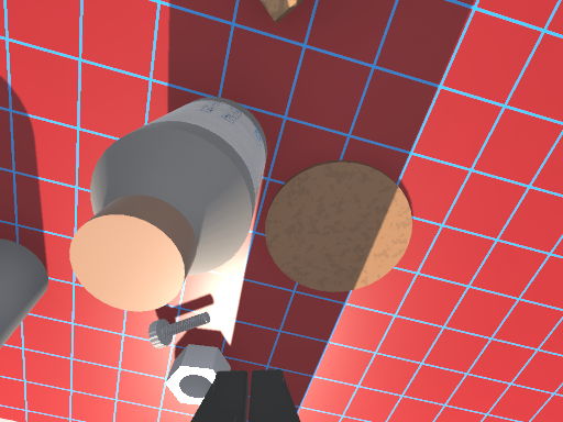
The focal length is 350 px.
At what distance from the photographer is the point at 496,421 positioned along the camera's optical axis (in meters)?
0.291

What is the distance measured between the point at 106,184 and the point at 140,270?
33 millimetres

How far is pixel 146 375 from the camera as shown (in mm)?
280

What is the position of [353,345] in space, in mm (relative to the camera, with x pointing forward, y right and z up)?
(261, 54, -100)

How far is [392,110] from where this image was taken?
19.0 cm

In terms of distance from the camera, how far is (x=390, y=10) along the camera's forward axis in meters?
0.171

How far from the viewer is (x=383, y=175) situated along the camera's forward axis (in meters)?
0.201

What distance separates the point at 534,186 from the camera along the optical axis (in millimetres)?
206

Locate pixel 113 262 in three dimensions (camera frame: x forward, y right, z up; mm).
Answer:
(92, -44, -13)

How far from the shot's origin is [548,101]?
186mm

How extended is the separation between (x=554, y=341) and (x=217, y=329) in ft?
0.804

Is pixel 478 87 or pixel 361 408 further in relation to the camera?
pixel 361 408

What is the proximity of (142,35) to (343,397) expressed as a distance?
28.9cm

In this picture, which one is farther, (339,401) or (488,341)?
(339,401)

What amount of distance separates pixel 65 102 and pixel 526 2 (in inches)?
9.48

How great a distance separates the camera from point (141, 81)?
18.8cm

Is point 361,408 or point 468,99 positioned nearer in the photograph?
point 468,99
